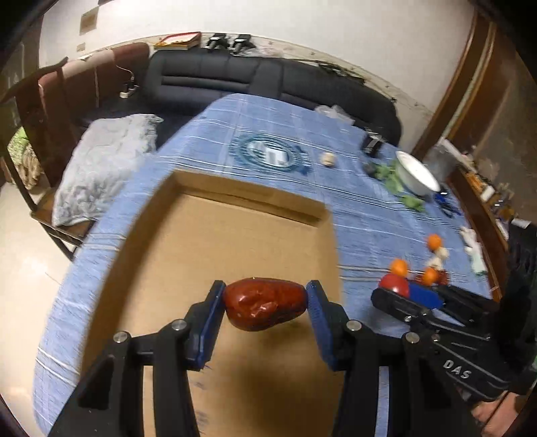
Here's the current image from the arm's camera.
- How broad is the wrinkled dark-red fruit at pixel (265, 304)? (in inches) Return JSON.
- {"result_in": 1.1}
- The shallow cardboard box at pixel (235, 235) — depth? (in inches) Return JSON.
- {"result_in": 9.0}
